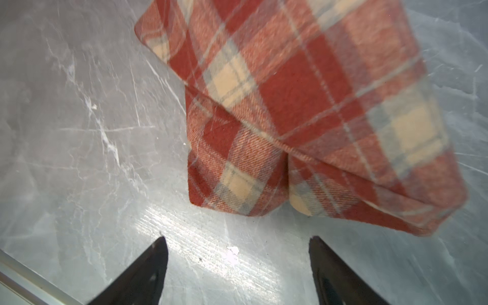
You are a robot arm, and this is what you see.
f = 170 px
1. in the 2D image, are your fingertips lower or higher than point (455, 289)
higher
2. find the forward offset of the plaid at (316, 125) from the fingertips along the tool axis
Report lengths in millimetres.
about 43mm
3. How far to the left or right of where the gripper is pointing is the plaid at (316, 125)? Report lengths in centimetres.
right 5.2cm
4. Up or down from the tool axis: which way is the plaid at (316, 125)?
up
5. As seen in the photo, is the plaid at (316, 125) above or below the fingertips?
above
